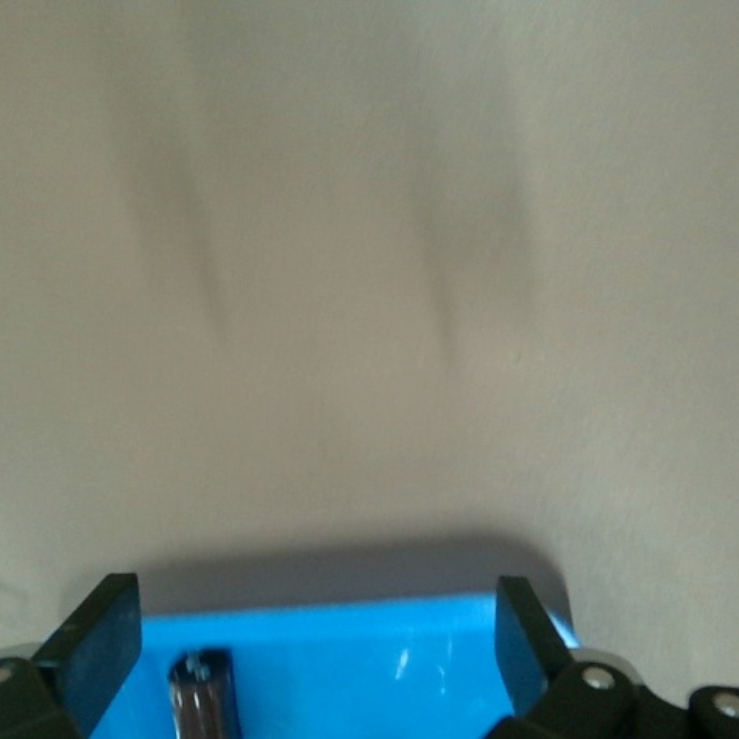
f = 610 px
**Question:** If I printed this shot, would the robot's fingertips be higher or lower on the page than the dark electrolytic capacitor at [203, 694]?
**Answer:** In the shot, the robot's fingertips appear higher than the dark electrolytic capacitor at [203, 694].

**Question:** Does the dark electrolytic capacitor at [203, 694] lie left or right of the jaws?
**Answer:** For the dark electrolytic capacitor at [203, 694], it's left.

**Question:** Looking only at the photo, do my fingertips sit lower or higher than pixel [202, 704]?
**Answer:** In the photo, the fingertips appear higher than pixel [202, 704].

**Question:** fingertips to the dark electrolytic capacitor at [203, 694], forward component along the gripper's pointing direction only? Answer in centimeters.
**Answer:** Close to 11.7 cm.

